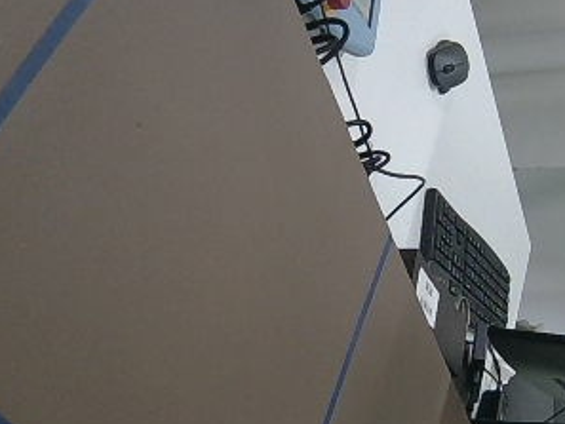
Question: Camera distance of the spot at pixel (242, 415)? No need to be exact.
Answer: around 61 cm

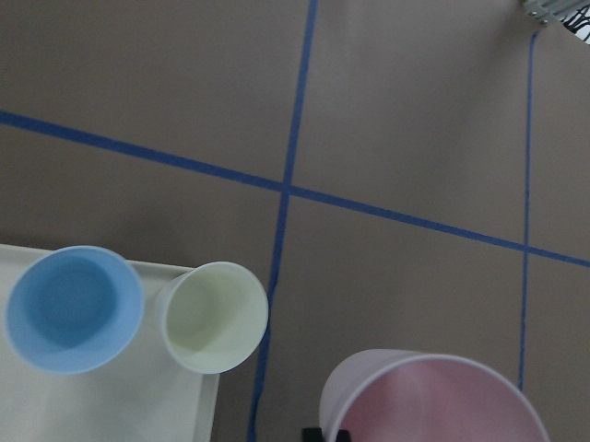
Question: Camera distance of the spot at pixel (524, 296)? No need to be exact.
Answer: around 62 cm

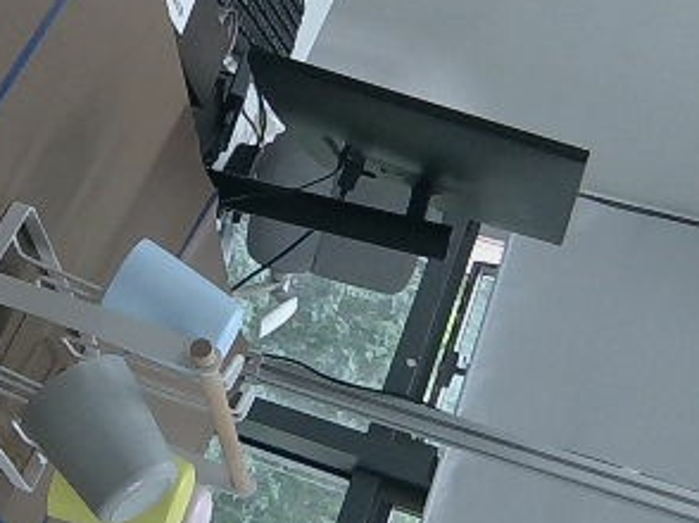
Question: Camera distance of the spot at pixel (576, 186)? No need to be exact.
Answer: around 106 cm

